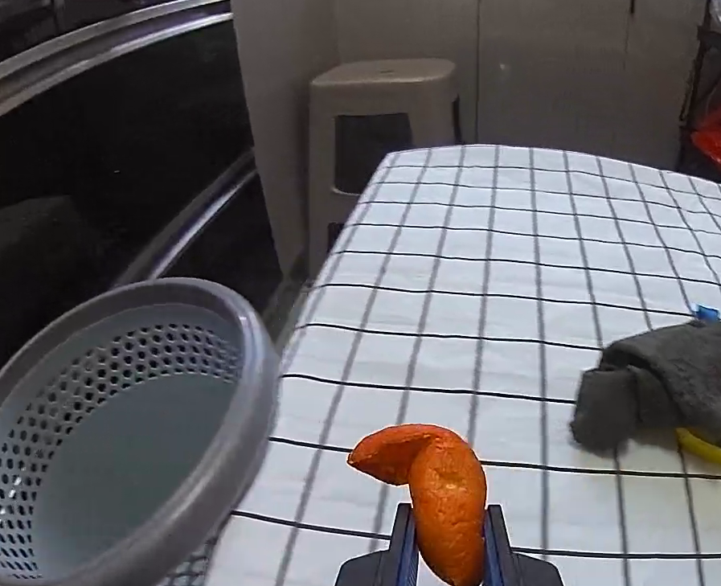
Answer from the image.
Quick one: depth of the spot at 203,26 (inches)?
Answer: 25.0 inches.
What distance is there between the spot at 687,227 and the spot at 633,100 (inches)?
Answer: 32.5 inches.
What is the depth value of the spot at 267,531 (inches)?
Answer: 8.4 inches.
